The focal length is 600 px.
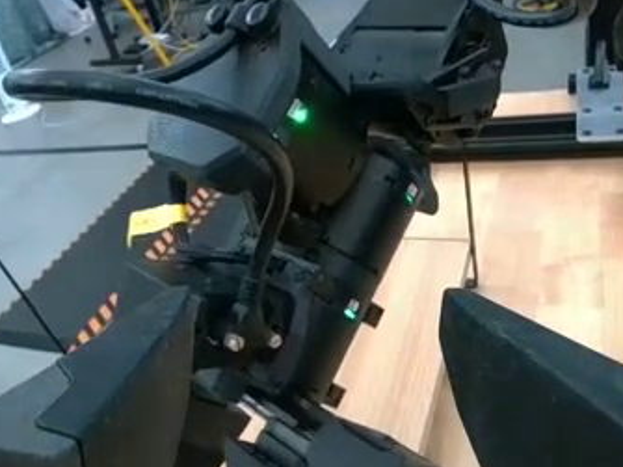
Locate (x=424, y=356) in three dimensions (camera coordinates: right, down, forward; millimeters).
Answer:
(75, 83, 417)

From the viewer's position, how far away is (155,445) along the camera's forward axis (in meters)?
0.081

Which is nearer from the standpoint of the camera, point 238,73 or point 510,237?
point 238,73

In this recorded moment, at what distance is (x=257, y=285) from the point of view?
21.5 cm

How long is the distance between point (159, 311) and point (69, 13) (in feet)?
18.230

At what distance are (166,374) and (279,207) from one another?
128 millimetres

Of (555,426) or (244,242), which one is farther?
(244,242)

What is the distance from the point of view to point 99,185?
2.956m

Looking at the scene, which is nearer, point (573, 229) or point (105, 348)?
point (105, 348)

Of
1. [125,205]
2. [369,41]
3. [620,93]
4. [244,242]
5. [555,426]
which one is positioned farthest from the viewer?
[125,205]

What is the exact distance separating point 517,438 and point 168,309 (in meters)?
0.053

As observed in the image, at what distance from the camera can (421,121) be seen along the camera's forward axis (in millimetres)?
258

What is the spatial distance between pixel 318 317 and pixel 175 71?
11.0 centimetres

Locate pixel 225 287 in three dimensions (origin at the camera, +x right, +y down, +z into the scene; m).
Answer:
(-0.031, 0.019, 0.216)

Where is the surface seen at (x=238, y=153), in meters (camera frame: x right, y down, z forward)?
(-0.025, -0.027, 0.201)

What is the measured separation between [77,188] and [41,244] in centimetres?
50.2

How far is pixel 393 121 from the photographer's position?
25.8 cm

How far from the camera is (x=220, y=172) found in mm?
204

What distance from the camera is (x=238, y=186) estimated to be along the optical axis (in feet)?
0.688

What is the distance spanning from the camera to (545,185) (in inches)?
24.88

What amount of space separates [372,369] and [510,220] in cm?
25.7

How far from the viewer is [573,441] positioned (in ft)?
0.236

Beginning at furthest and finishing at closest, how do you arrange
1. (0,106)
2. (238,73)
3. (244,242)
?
1. (0,106)
2. (244,242)
3. (238,73)
